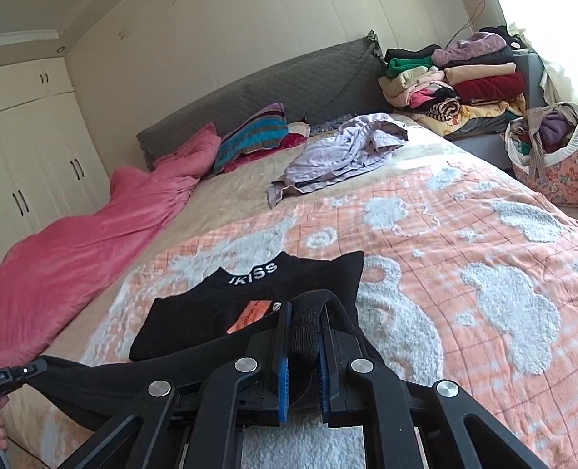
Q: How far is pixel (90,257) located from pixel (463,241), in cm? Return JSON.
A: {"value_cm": 107}
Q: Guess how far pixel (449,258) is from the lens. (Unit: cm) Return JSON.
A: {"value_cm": 34}
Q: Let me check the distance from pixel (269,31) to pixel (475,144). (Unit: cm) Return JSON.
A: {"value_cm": 181}
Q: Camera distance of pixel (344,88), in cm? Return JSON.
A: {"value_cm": 182}
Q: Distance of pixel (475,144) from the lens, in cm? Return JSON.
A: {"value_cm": 128}
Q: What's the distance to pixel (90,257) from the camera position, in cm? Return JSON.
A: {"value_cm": 81}
